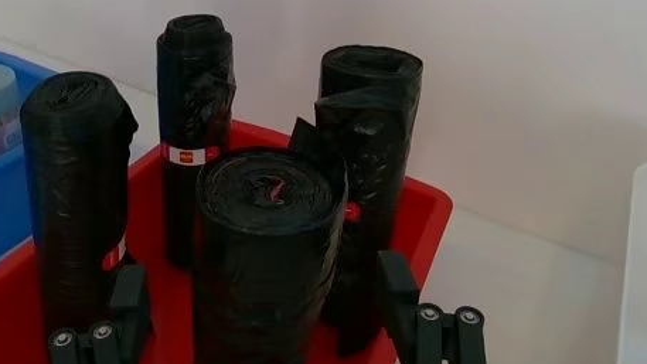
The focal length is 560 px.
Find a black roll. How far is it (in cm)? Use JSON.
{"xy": [77, 121], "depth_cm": 20.1}
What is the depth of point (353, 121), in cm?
25.2
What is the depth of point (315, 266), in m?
0.17
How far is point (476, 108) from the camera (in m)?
0.40
